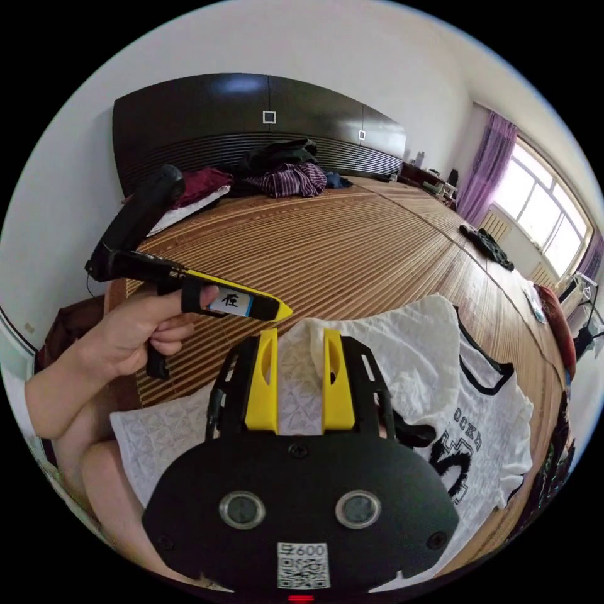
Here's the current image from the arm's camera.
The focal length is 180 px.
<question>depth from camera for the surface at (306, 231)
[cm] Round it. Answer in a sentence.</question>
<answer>From the lens, the surface at (306, 231) is about 46 centimetres away.</answer>
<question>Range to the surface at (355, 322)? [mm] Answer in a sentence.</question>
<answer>Relative to the camera, the surface at (355, 322) sits at a depth of 274 millimetres.</answer>
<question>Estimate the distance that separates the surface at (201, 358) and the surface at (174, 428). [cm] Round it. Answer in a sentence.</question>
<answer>The distance from the surface at (201, 358) to the surface at (174, 428) is 11 centimetres.</answer>
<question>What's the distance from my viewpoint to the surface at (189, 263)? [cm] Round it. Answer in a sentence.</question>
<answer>The surface at (189, 263) sits 34 centimetres from the camera.</answer>
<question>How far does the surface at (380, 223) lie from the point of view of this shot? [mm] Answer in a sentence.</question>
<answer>The distance from the camera to the surface at (380, 223) is 564 millimetres.</answer>
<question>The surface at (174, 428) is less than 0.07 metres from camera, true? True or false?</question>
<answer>False</answer>
